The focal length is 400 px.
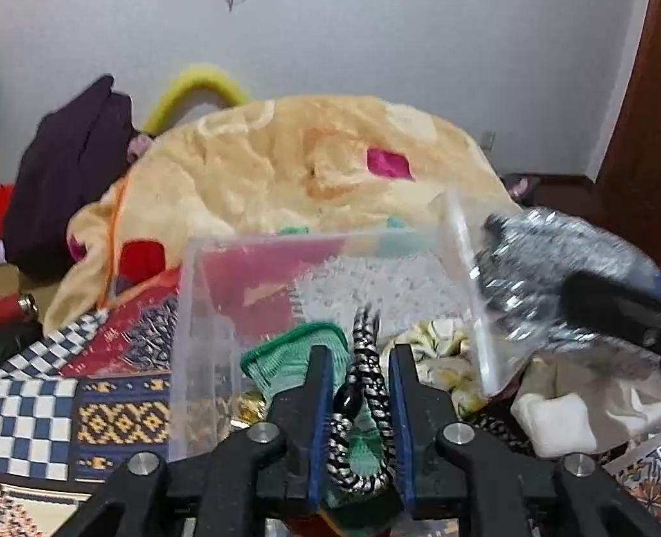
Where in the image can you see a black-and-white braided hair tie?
(361, 415)

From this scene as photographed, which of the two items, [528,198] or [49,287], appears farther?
[528,198]

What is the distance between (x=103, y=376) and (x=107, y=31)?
1377 millimetres

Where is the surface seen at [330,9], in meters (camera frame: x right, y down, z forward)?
(-0.020, -0.930, 1.204)

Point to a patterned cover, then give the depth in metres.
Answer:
(43, 422), 0.181 metres

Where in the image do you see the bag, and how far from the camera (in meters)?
(544, 280), 0.120 meters

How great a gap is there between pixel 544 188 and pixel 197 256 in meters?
2.228

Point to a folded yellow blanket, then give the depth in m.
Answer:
(300, 164), 0.664 m

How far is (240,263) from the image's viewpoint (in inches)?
8.09

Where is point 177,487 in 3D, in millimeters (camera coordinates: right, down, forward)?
(-33, 45, 69)

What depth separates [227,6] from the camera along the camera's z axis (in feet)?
3.670

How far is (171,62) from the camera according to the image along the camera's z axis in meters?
1.191

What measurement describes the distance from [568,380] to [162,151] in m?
0.724

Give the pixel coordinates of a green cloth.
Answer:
[294,351]

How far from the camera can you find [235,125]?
0.682 metres

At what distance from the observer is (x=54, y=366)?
0.257 m

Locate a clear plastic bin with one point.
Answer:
(210, 357)

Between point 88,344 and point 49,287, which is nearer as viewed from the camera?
point 88,344

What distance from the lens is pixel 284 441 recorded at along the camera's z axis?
8.0 cm

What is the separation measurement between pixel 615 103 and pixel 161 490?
8.284 ft

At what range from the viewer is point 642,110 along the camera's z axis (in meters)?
1.520

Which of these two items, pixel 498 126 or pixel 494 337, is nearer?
pixel 494 337

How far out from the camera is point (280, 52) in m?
1.275
